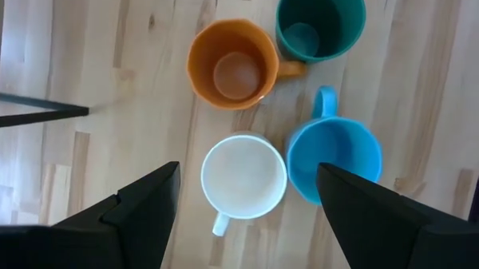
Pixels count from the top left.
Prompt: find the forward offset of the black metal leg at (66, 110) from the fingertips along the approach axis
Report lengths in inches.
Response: 8.2 inches

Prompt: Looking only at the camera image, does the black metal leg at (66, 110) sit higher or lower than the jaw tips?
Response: Higher

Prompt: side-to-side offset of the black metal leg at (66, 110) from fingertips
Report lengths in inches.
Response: Left 8.2 inches

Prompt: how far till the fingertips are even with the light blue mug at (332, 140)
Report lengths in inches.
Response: 8.2 inches

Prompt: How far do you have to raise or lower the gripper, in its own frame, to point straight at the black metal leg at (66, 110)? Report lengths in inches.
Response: Down 1.3 inches

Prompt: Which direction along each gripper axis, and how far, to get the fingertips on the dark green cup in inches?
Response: Right 3.6 inches; up 3.3 inches; forward 8.2 inches

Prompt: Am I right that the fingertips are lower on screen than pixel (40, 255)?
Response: Nope

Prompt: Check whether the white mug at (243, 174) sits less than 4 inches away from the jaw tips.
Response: Nope

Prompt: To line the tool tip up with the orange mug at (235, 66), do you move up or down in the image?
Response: Up

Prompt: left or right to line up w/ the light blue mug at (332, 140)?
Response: Right

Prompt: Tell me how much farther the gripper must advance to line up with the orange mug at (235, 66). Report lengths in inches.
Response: 9.6 inches

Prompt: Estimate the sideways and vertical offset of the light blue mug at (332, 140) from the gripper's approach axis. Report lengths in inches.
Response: Right 4.9 inches; down 2.9 inches

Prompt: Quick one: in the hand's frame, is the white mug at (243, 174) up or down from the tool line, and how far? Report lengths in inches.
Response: Down 4.2 inches

